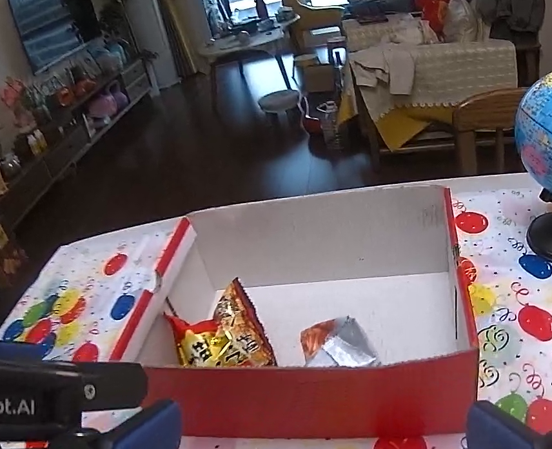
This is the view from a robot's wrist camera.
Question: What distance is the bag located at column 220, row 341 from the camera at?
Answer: 0.414 metres.

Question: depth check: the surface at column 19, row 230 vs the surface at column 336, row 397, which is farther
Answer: The surface at column 19, row 230.

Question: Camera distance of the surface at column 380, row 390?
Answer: 0.307 metres.

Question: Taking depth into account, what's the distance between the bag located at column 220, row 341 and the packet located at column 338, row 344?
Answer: 0.137 metres.

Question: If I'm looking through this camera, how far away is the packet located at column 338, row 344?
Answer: 0.316 metres.

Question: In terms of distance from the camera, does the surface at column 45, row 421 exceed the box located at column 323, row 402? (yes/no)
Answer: No.

